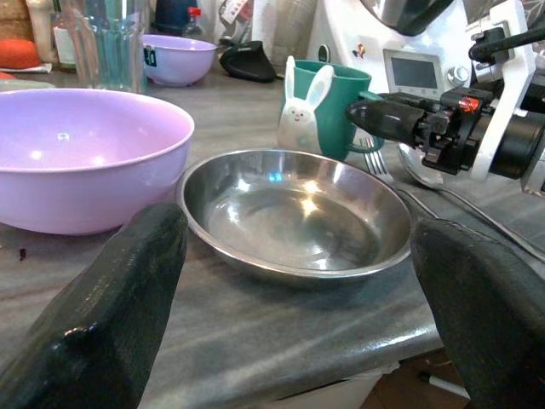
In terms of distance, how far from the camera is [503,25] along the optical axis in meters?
0.21

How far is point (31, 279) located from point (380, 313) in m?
0.19

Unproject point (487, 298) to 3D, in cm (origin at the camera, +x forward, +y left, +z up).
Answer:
(6.9, -4.2, -1.9)

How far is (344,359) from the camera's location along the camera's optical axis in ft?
0.56

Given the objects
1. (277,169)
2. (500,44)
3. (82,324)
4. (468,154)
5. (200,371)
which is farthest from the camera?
(277,169)

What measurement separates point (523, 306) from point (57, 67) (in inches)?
26.91

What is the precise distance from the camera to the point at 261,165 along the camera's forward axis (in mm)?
291

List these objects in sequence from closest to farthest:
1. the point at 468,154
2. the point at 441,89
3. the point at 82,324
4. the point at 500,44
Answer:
the point at 82,324 < the point at 500,44 < the point at 468,154 < the point at 441,89

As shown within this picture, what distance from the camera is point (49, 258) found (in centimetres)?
20.0

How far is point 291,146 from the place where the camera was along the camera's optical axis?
0.33 m

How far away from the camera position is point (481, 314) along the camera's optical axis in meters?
0.07

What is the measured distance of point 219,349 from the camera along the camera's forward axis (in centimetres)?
16.4

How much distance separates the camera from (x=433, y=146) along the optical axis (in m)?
0.25

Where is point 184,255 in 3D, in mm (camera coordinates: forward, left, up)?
(102, 27, -15)

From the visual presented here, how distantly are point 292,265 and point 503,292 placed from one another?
0.530 ft

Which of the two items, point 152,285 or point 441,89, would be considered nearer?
point 152,285

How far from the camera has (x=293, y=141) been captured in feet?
1.07

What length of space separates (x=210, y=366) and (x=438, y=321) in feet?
0.36

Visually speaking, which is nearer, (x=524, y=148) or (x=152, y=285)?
(x=152, y=285)

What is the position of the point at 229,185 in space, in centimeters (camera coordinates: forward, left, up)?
(27.0, 3.6, 1.5)

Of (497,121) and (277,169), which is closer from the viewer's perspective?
(497,121)

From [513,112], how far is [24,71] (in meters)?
0.62

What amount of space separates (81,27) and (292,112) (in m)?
0.23
